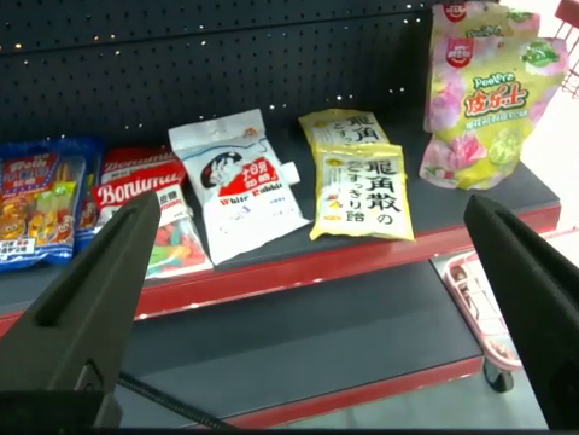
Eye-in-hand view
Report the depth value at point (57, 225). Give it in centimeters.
47.9cm.
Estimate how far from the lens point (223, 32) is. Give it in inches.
22.1in.
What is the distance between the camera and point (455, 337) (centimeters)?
84.0cm.
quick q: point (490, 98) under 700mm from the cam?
Yes.
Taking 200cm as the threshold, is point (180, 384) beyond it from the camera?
No.
